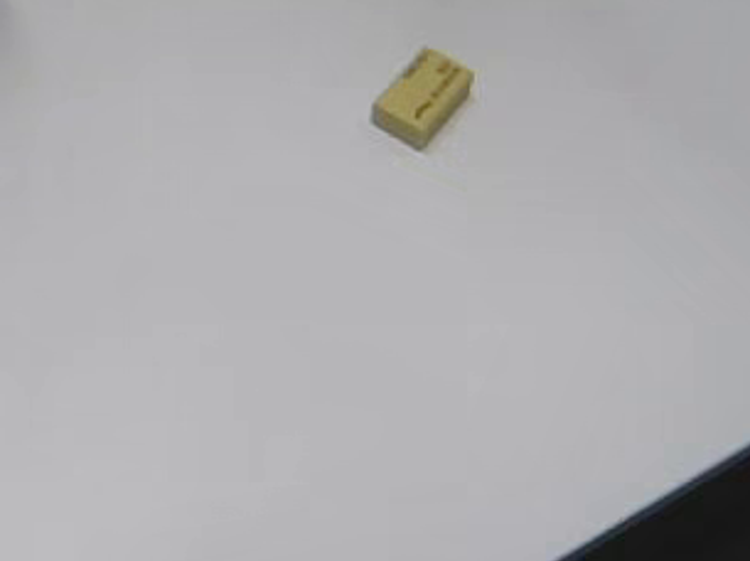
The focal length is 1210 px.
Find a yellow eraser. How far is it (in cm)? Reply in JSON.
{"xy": [434, 87], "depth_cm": 40.2}
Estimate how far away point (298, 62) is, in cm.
42.1
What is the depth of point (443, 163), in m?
0.40
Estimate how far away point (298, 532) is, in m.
0.34
